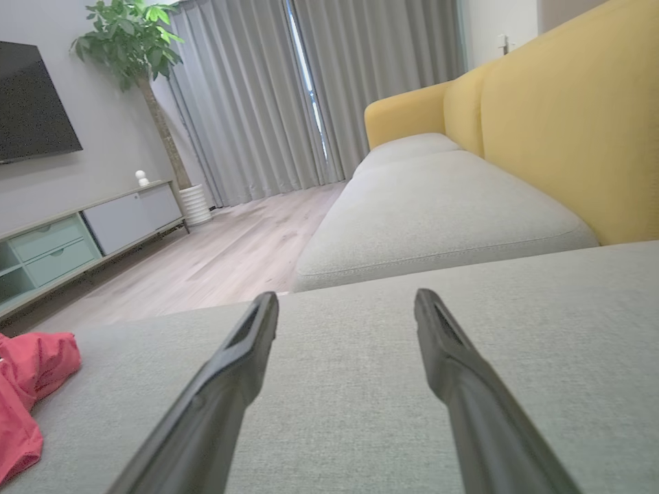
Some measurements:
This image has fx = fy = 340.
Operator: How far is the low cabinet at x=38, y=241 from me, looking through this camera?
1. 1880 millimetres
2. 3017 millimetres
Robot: 1
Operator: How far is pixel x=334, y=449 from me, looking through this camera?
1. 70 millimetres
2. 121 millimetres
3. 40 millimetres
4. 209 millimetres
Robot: 4
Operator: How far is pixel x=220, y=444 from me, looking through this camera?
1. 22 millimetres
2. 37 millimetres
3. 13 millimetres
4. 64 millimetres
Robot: 4
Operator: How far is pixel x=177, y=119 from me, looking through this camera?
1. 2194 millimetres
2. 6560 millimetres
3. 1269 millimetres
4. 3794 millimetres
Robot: 4
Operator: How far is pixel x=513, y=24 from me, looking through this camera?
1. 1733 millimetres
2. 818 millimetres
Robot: 1
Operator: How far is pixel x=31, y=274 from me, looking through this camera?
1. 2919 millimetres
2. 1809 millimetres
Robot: 2
